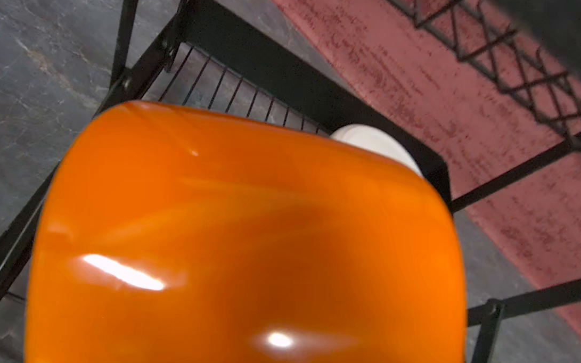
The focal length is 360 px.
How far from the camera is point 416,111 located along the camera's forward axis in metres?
0.48

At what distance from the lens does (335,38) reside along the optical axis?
49.0 centimetres

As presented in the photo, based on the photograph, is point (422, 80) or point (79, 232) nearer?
point (79, 232)

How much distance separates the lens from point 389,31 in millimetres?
450

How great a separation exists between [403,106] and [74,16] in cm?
38.7

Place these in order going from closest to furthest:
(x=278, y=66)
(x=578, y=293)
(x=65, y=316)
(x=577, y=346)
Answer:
(x=65, y=316)
(x=578, y=293)
(x=278, y=66)
(x=577, y=346)

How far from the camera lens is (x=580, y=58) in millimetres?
72

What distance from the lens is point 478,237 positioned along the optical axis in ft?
1.53

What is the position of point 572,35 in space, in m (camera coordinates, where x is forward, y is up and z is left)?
(0.069, 0.024, -0.049)

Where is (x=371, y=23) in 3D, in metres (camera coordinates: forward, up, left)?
(0.456, 0.182, -0.098)

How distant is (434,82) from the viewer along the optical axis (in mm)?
451

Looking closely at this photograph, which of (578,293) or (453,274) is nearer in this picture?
(453,274)

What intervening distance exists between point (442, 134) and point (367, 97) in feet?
0.34

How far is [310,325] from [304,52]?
44.2cm

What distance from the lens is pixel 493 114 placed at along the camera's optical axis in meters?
0.44

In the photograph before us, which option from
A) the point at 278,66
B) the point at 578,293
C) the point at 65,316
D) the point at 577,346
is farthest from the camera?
the point at 577,346

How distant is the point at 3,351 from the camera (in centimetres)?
18.1

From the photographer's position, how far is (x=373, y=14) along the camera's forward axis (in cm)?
45.1

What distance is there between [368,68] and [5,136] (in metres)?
0.41

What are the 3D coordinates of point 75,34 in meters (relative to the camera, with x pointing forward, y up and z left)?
(0.296, 0.119, 0.187)

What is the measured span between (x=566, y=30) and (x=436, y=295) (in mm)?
49

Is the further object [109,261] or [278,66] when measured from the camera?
[278,66]

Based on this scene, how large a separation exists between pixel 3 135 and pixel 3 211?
0.177 ft
